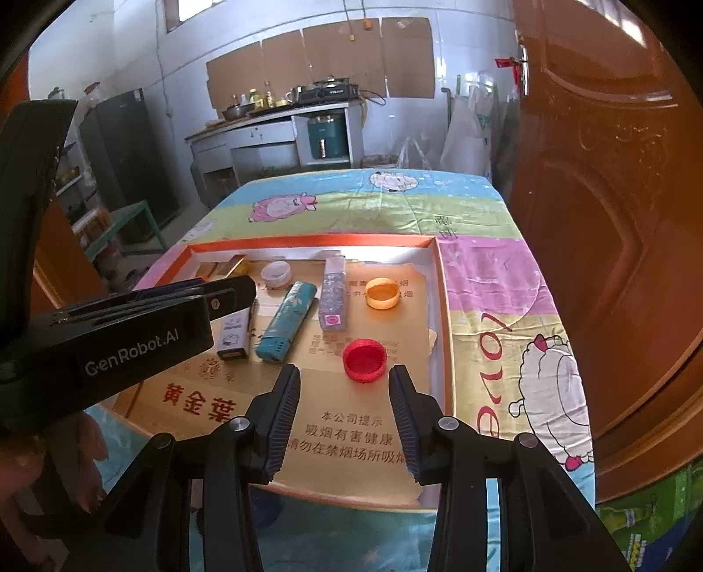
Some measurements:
If this photo were flipped left to right, would the red cap at (365, 361) appear to the left or right of the white cartoon lighter at (233, 337)?

left

A tool is carried from the yellow-orange cap at (383, 294) straight over to the white cap at (276, 273). Does it head left or right in the picture?

left

